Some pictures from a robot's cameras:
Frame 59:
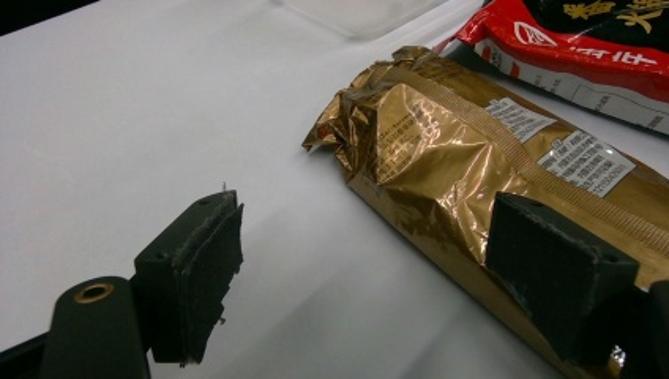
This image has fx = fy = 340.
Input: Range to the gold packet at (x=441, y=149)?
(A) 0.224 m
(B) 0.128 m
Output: (B) 0.128 m
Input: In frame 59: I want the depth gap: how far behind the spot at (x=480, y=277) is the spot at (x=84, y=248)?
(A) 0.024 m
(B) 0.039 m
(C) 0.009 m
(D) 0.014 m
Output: (B) 0.039 m
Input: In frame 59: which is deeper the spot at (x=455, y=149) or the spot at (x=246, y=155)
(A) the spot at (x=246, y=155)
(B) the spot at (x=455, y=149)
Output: (A) the spot at (x=246, y=155)
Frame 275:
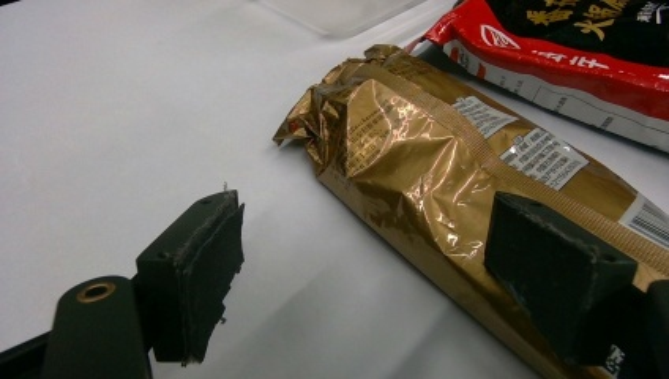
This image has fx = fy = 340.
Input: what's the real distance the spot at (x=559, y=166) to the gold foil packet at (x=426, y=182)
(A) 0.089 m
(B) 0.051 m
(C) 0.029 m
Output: (B) 0.051 m
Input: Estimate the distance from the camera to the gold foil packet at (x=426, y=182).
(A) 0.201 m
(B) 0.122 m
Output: (B) 0.122 m
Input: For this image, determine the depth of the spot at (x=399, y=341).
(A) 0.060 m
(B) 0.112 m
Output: (B) 0.112 m
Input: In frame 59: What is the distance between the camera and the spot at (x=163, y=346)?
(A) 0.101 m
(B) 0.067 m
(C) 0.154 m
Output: (B) 0.067 m
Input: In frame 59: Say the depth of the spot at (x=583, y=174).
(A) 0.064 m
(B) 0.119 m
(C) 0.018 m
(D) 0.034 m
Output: (B) 0.119 m
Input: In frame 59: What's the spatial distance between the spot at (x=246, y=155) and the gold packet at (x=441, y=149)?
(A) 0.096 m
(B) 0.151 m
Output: (A) 0.096 m
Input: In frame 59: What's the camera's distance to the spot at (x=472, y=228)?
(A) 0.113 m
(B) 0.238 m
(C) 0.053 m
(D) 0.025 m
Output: (A) 0.113 m
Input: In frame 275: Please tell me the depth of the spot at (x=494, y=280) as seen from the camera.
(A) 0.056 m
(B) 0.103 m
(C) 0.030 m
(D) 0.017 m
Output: (B) 0.103 m
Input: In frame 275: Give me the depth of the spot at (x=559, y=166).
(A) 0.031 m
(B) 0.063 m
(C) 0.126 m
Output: (C) 0.126 m
